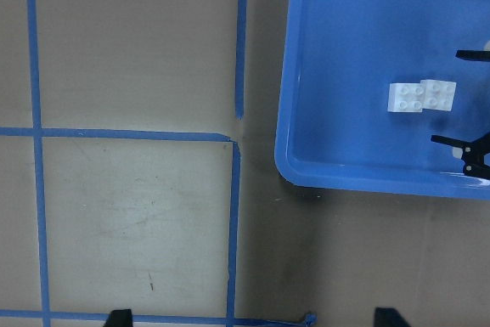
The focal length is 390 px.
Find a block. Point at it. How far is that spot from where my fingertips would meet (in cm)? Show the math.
Where the fingertips would meet: pixel (255, 312), depth: about 16.0 cm
Block: pixel (406, 97), depth: about 44.0 cm
Forward = object depth - fingertip depth = 44.0 - 16.0 = 28.0 cm
Right of the fingertips: about 19.0 cm
Down from the fingertips: about -13.9 cm
Straight-line distance = sqrt(forward^2 + right^2 + down^2) = sqrt(28.0^2 + 19.0^2 + (-13.9)^2) = 36.6 cm
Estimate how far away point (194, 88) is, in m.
0.46
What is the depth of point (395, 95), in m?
0.44
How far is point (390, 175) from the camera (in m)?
0.46
